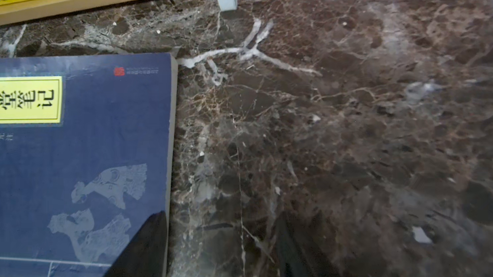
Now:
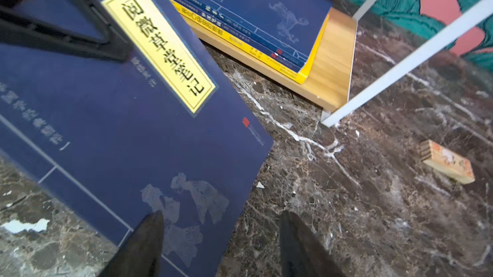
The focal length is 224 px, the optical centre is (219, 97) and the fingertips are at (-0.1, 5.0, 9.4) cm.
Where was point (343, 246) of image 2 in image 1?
[304, 197]
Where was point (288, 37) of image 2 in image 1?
out of view
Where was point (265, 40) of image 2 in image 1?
out of view
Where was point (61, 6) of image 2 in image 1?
out of view
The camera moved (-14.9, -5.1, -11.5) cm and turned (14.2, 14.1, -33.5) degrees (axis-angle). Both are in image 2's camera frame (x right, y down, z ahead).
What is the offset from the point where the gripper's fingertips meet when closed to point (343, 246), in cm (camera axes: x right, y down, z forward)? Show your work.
In image 1: (304, 197)
Lens distortion: small
Without the rotation = (304, 197) rotated by (-14.2, -14.1, 33.5) degrees = (162, 287)
Disparity in x = 162 - 343 = -181 px
Pixels from centre = 162 - 219 = -57 px
Depth = (focal length · move right - pixels from centre · move ahead) / disparity = (224 · (-14.9) - (-57) · (-11.5)) / (-181) = (-3337.6 - 655.5) / (-181) = -3993.1 / (-181) = 22.1 cm
Right of the camera ≈ 12.3 cm
Down from the camera ≈ 13.7 cm
Offset = (right, down, depth) - fingertips = (12.3, 13.7, 22.1) - (-0.1, 5.0, 9.4) = (12.4, 8.7, 12.7) cm
Would closing now pinch that exact spot? no
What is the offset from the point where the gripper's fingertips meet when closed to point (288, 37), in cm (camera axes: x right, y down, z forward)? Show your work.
In image 1: out of view, so can't triangulate
Estimated depth ≈ 25.7 cm
Right of the camera ≈ 7.9 cm
Down from the camera ≈ -6.5 cm
Offset = (right, down, depth) - fingertips = (7.9, -6.5, 25.7) - (-0.1, 5.0, 9.4) = (8.0, -11.5, 16.3) cm
Would closing now pinch that exact spot? no
